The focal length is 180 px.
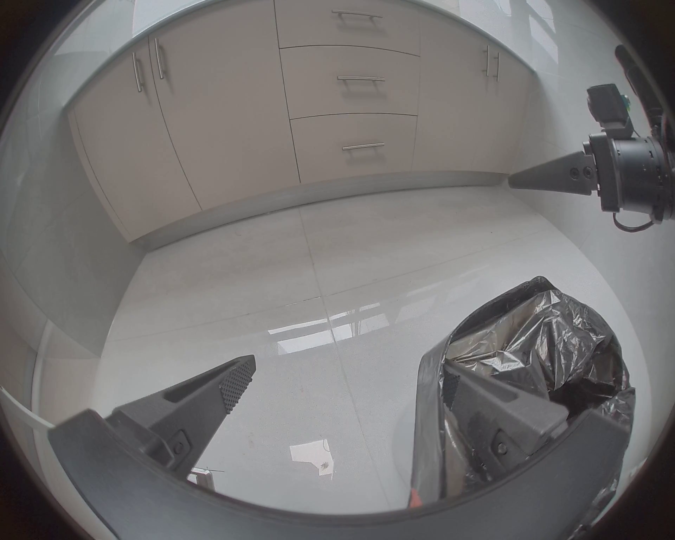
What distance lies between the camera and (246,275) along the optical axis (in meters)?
0.475

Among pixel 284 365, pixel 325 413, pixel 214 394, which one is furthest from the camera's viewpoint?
pixel 284 365

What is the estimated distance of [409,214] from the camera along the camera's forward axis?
640mm

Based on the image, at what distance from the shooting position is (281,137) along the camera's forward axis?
18.59 inches

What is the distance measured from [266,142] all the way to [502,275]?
32.01 inches

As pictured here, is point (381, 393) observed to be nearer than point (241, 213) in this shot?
Yes

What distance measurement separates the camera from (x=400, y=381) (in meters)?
0.279

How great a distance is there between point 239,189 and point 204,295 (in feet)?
1.210

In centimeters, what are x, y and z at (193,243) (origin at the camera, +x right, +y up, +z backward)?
(-58.2, 10.8, -61.4)

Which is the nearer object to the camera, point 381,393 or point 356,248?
point 381,393

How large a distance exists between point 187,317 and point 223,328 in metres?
0.131

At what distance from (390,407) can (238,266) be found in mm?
517

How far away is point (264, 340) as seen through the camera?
0.347 meters

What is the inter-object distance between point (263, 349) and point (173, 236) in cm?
69.9

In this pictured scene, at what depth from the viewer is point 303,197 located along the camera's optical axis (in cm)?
69.7

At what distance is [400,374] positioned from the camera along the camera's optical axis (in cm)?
28.7

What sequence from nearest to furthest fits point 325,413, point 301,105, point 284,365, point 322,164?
point 325,413, point 284,365, point 301,105, point 322,164

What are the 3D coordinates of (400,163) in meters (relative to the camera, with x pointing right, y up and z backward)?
(0.246, 0.417, -0.630)

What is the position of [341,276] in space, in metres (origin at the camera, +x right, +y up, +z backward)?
(0.010, -0.015, -0.455)

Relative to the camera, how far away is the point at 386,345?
0.328 meters

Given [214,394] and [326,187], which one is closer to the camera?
[214,394]

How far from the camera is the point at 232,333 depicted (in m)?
0.358

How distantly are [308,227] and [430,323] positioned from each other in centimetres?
47.4
